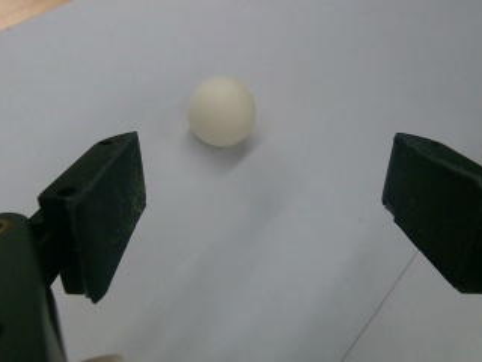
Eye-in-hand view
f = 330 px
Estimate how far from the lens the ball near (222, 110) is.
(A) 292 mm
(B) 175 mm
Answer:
(B) 175 mm
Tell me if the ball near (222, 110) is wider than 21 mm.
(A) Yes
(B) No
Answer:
(A) Yes
